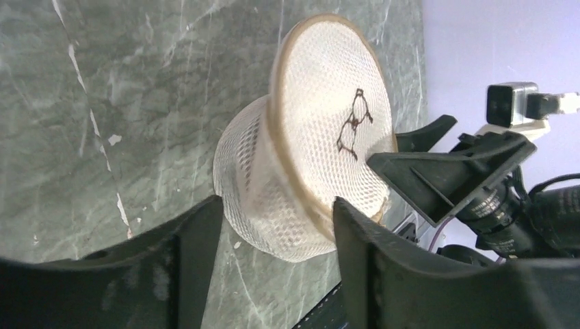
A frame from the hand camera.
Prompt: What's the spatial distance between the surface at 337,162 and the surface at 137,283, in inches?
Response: about 6.6 inches

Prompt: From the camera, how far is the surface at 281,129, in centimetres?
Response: about 17.0 centimetres

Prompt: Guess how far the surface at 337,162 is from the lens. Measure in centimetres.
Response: about 21.5 centimetres

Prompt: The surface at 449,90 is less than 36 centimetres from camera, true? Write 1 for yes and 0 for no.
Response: 0

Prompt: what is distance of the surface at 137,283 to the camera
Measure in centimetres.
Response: about 6.4 centimetres

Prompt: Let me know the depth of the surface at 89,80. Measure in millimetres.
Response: about 190 millimetres

